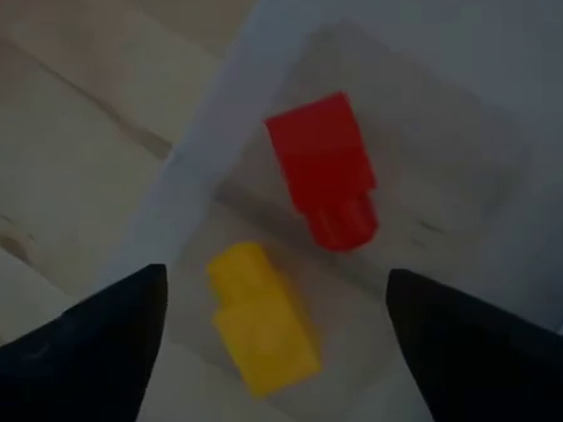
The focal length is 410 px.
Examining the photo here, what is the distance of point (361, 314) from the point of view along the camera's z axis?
19.3 cm

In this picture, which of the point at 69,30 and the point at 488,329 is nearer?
the point at 488,329

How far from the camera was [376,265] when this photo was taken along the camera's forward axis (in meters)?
0.192

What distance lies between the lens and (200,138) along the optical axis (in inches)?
7.55

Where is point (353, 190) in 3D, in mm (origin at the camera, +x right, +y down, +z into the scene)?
(27, -8, 157)

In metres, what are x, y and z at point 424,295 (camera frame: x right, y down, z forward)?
(0.031, 0.018, 0.092)

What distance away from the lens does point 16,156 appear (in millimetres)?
197

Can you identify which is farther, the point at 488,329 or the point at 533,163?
the point at 533,163

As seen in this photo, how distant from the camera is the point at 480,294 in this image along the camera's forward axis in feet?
0.624

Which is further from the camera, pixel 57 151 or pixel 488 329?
pixel 57 151

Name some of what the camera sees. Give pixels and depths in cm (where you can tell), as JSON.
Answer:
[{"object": "yellow block", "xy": [264, 320], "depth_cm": 16.2}, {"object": "red block", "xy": [327, 170], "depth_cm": 15.6}, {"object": "clear tub", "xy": [216, 147]}]

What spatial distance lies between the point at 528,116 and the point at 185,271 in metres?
0.168

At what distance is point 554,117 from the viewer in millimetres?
183

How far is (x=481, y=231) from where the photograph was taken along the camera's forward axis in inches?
7.41

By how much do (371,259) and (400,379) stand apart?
5.8cm

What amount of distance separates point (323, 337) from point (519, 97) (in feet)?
0.447

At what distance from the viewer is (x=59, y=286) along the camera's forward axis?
201mm

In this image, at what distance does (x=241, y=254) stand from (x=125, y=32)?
4.77 inches
